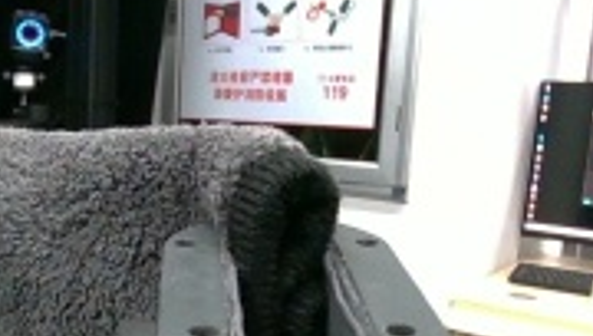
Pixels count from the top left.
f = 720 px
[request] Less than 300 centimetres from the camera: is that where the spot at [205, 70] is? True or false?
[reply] True.
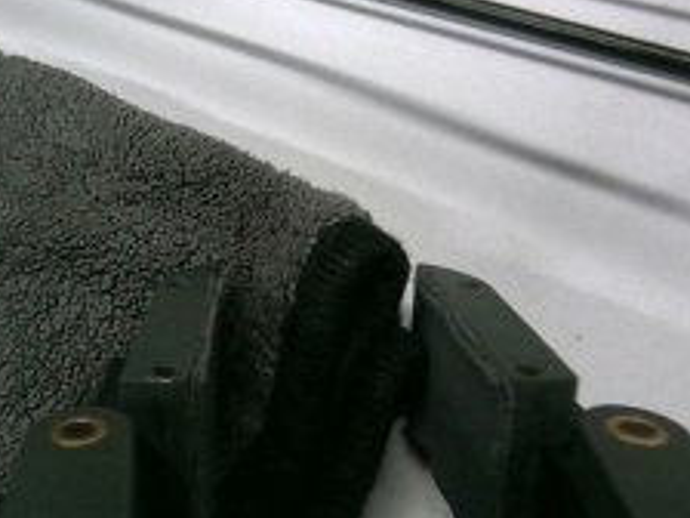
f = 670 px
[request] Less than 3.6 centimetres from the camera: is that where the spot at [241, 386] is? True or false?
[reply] False.
